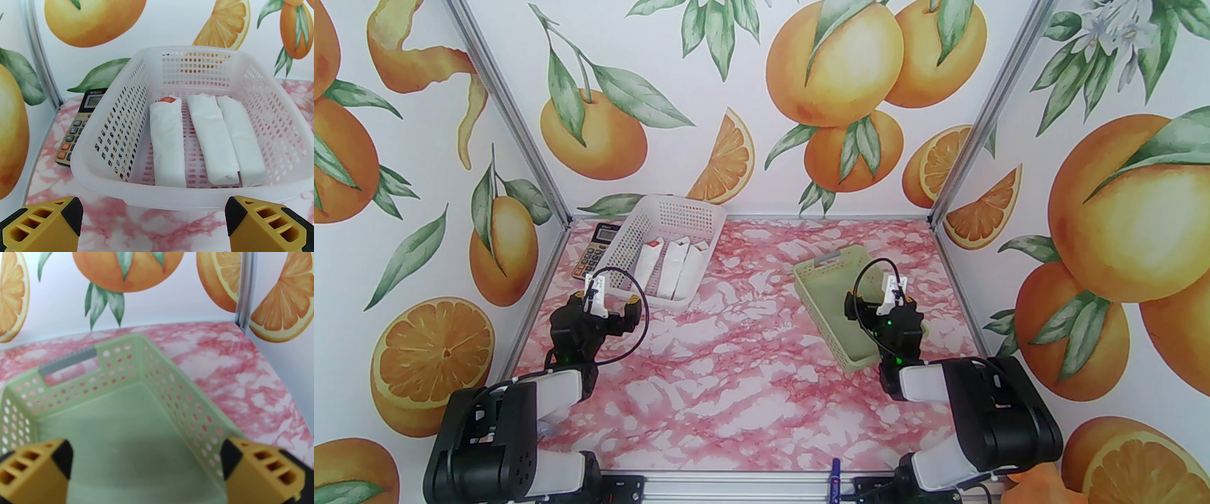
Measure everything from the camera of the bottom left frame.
Q: whether the green basket seen at [115, 425] is farther from the viewer than pixel [210, 277]
Return a boolean.
A: false
Q: distance camera pixel [276, 378]
No need to be exact.
A: 0.27 metres
Q: distance the green basket seen at [115, 425] and pixel [234, 341]
No need to be exact.
A: 0.30 metres
